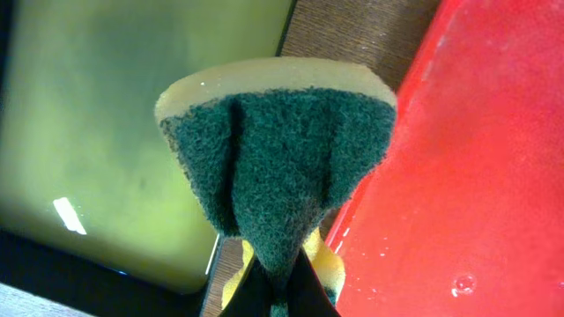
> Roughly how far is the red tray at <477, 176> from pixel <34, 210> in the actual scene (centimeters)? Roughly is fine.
Approximately 31 centimeters.
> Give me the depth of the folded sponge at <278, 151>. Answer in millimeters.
Roughly 64 millimeters.
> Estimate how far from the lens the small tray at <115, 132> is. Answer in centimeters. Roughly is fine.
Somewhere near 19 centimeters.
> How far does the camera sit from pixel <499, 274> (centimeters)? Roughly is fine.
That's 19 centimeters.
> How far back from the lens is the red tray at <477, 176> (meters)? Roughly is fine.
Maybe 0.18 meters.
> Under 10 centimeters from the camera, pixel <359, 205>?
No
